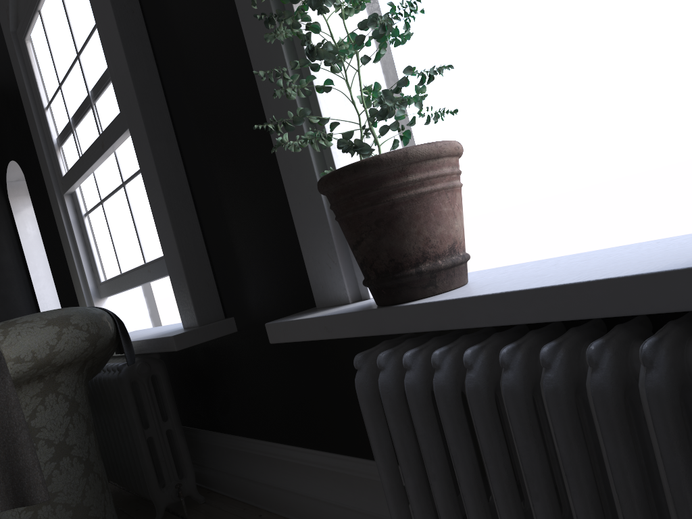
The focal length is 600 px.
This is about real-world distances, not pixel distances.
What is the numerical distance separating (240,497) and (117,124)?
1.94 m

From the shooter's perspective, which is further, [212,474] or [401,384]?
[212,474]

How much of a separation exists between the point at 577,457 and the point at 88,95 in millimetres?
3095

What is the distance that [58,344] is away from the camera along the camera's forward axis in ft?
6.55

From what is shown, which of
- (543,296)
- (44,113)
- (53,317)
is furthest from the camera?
(44,113)

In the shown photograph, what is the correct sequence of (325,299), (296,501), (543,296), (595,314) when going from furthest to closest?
(296,501), (325,299), (543,296), (595,314)

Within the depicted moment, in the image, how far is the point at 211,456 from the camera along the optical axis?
321 cm

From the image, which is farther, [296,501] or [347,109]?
[296,501]

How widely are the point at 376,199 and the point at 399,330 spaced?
312 mm

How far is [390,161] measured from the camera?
1321mm

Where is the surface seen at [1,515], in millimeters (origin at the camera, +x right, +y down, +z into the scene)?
(-1125, 797, 1958)

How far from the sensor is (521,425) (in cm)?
109

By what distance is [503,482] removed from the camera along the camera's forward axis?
116 cm

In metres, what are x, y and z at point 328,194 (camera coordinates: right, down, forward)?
(-0.04, -0.19, 1.47)

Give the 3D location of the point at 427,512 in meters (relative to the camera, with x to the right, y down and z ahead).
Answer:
(0.19, 0.55, 1.37)

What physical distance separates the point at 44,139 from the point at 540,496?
3.91 meters

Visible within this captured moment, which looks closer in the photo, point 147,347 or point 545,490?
point 545,490

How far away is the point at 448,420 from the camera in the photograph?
4.02 feet

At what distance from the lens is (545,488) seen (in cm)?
109

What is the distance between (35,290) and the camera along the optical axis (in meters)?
5.74

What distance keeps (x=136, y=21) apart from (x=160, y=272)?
47.0 inches

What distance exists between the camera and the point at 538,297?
1.10 meters

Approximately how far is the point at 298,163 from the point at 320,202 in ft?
0.49
